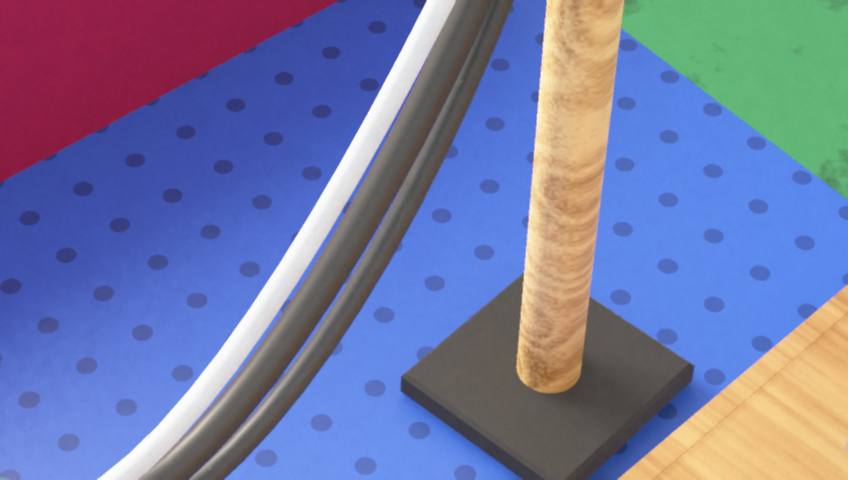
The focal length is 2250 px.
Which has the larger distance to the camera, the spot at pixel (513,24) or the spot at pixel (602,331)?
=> The spot at pixel (513,24), I'd say.
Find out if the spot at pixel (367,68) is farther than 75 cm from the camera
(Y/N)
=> Y
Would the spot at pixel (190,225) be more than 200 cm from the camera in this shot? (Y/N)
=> N
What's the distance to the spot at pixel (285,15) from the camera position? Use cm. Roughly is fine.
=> Somewhere near 120 cm.
